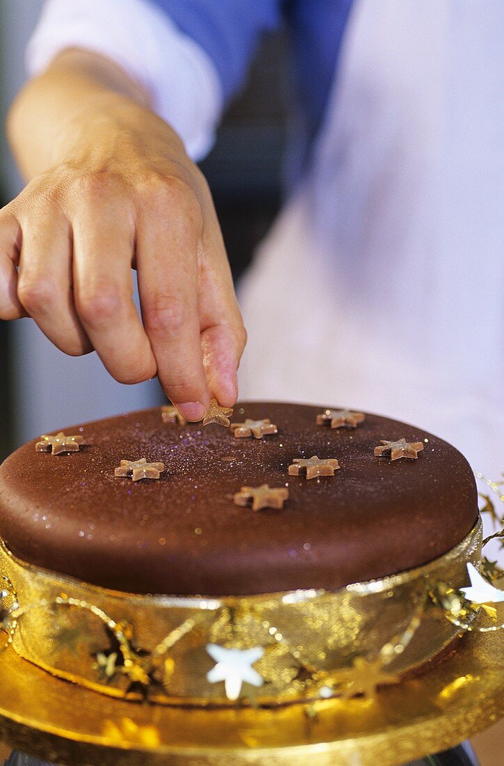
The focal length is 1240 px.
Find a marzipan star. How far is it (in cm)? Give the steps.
Pixel: (262, 496)
Endpoints: (234, 497), (288, 496)
Size in the image = √((288 - 234)² + (497 - 496)²) = 54 px
Physical size ≈ 2.3 cm
Distance from the camera = focal length × physical size / size in the image = 1240 × 2.3 / 54 = 52.8 cm
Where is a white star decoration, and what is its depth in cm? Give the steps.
Pixel: (234, 668)
Endpoints: (208, 653), (262, 676)
Size in the image = √((262 - 208)² + (676 - 653)²) = 59 px
Physical size ≈ 2.3 cm
Distance from the camera = focal length × physical size / size in the image = 1240 × 2.3 / 59 = 48.3 cm
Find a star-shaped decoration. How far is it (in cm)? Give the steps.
Pixel: (364, 678)
Endpoints: (337, 682), (397, 675)
Size in the image = √((397 - 337)² + (682 - 675)²) = 60 px
Physical size ≈ 2.4 cm
Distance from the camera = focal length × physical size / size in the image = 1240 × 2.4 / 60 = 49.6 cm
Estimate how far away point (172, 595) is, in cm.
50.0
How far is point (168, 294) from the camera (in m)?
0.554
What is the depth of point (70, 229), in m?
0.556
